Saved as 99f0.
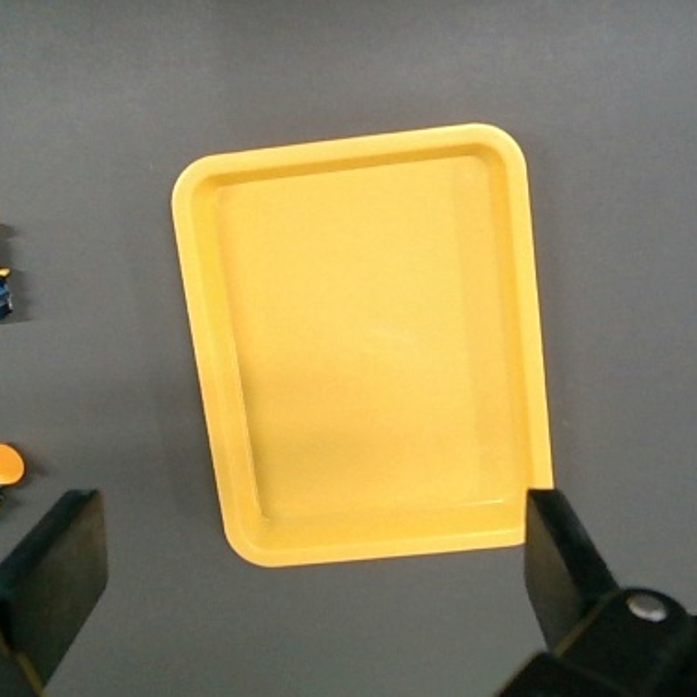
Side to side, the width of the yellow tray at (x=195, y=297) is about 266 millimetres.
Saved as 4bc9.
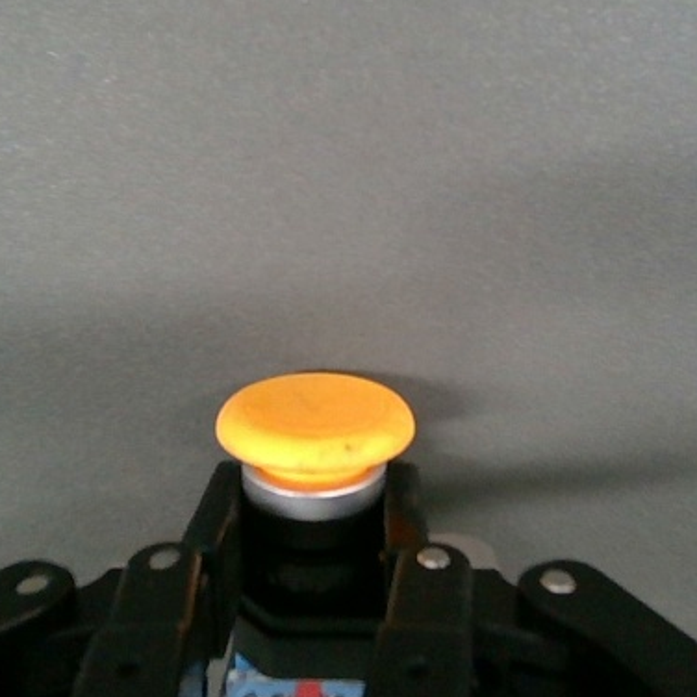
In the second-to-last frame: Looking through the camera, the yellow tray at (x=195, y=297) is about 554 millimetres away.
